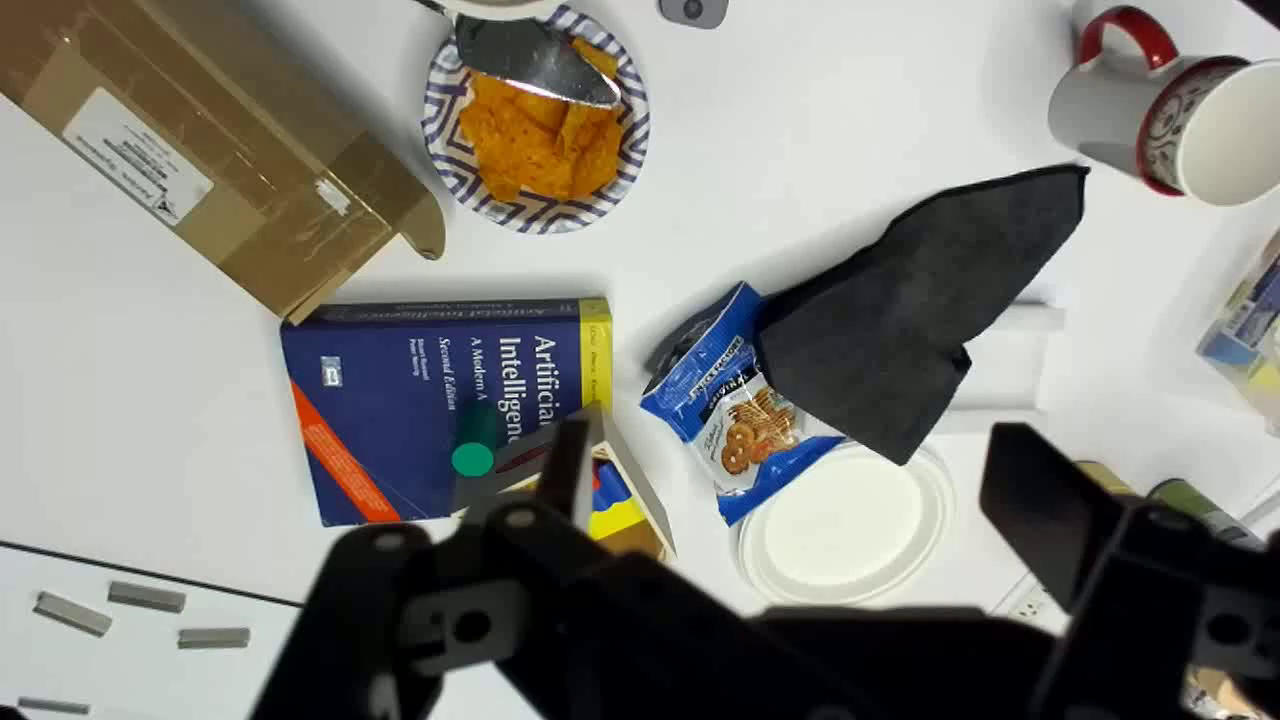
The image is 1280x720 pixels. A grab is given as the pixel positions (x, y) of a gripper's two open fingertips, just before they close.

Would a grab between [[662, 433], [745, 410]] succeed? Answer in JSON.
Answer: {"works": true}

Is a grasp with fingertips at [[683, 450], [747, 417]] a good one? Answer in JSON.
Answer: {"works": true}

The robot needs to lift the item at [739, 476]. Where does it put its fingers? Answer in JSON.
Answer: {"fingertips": [[689, 472], [758, 426]]}

